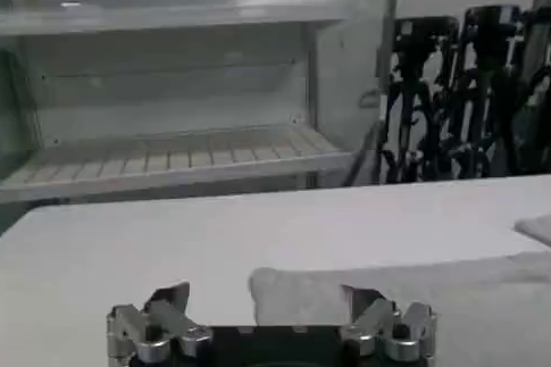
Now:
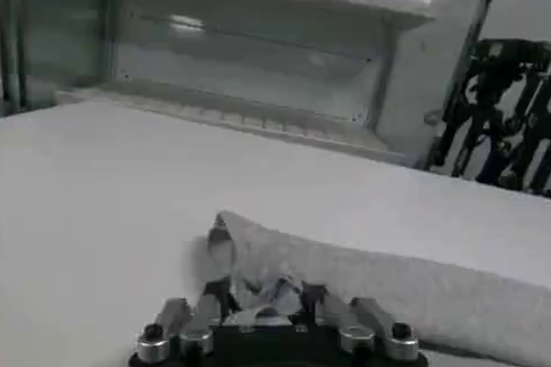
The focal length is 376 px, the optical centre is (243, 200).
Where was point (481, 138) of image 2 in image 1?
[415, 116]
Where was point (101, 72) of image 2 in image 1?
[26, 142]
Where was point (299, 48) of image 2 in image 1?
[222, 68]
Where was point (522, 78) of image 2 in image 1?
[436, 51]
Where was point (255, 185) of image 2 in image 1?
[239, 277]
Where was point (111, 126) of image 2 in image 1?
[69, 243]
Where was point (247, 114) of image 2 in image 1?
[192, 149]
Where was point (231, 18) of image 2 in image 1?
[147, 56]
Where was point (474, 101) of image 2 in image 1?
[400, 79]
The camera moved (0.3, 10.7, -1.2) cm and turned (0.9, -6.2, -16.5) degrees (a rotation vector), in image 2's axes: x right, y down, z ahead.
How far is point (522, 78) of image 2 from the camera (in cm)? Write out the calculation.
Same point in image 1: (436, 51)
Lens distortion: small
Without the rotation = (436, 51) rotated by (-0.9, 6.2, 16.5) degrees = (526, 118)
Disparity in y = 118 - 78 = 40 px
Pixels from centre = 118 - 200 = -82 px
Depth = (focal length * move down - pixels from centre * move ahead) / disparity = (376 * 10.7 - (-82) * (-1.2)) / 40 = (4023.2 - 98.4) / 40 = 3924.8 / 40 = 98.1 cm
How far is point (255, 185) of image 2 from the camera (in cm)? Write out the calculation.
Same point in image 1: (239, 277)
Lens distortion: small
Without the rotation = (239, 277) rotated by (-0.9, 6.2, 16.5) degrees = (257, 285)
Disparity in y = 285 - 185 = 100 px
Pixels from centre = 285 - 200 = 85 px
Depth = (focal length * move down - pixels from centre * move ahead) / disparity = (376 * 10.7 - 85 * (-1.2)) / 100 = (4023.2 - (-102)) / 100 = 4125.2 / 100 = 41.3 cm
